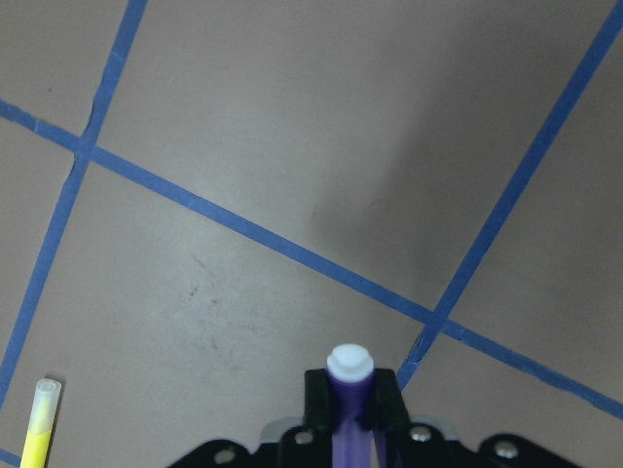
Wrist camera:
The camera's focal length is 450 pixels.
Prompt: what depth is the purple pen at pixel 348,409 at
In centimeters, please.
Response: It's roughly 12.9 cm from the lens.

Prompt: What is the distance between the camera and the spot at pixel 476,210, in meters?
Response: Maybe 0.269 m.

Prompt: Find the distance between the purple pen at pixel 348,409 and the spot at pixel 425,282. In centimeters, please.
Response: Roughly 16.5 cm in a straight line.

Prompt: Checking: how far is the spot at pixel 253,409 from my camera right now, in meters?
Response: Looks like 0.308 m.

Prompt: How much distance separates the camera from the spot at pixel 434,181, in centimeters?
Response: It's 26.7 cm away.

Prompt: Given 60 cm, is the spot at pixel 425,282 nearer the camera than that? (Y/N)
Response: Y

